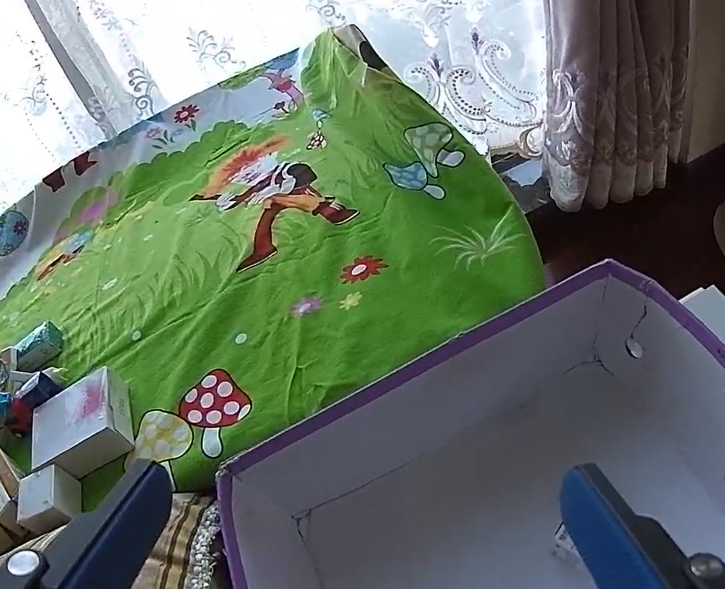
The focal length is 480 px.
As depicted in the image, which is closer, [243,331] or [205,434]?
[205,434]

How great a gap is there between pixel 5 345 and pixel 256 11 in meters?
0.65

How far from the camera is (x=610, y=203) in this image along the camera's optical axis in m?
1.16

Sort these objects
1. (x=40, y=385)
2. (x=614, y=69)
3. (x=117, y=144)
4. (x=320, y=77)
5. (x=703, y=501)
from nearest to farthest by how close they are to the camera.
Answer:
(x=703, y=501), (x=40, y=385), (x=320, y=77), (x=117, y=144), (x=614, y=69)

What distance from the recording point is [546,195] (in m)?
1.14

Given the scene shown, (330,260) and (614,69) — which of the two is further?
(614,69)

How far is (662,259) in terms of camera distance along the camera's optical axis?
3.325 ft

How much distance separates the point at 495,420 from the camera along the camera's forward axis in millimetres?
357

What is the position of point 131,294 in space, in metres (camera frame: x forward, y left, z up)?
(0.453, 0.240, 0.002)

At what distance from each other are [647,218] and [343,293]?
3.592 ft

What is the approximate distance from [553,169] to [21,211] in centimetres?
115.5

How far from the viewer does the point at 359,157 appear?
0.46 metres

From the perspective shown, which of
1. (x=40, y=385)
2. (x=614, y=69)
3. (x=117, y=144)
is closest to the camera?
(x=40, y=385)

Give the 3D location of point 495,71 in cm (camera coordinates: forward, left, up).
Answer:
(97.7, -30.2, 51.5)

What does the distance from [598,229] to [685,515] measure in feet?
3.30

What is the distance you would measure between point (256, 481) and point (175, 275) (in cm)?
24.3

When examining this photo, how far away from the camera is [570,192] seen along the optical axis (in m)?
1.05

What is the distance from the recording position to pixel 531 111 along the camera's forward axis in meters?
1.06

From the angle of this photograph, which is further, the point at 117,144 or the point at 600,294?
the point at 117,144

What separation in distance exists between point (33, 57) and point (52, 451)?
73.5cm

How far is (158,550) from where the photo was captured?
8.84 inches

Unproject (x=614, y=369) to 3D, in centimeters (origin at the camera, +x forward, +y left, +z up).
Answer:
(35.1, -20.8, -5.9)

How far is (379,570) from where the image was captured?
0.30 meters
